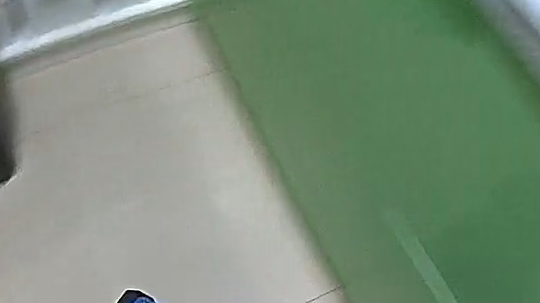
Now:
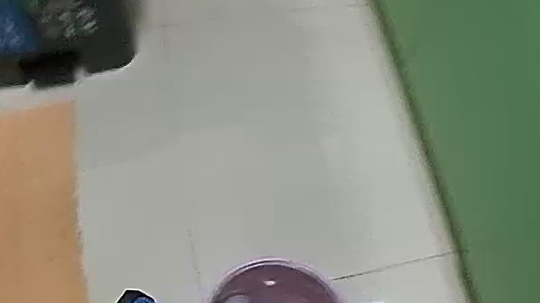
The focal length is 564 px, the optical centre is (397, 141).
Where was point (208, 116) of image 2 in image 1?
[91, 210]
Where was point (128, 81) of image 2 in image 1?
[17, 192]
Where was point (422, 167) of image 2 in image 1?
[292, 215]
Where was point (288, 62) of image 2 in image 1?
[153, 143]
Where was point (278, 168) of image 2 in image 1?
[162, 245]
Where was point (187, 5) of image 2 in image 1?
[54, 109]
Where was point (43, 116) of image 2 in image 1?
out of view
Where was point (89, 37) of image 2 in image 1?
out of view
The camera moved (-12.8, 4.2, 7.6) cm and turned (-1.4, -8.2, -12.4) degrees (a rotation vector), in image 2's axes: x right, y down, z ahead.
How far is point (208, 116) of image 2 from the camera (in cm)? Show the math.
Same point in image 1: (91, 210)
Lens distortion: too large to triangulate
Depth by eye ≈ 105.0 cm
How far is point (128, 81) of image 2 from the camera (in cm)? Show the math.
Same point in image 1: (17, 192)
Lens distortion: too large to triangulate
Depth by eye ≈ 104.1 cm
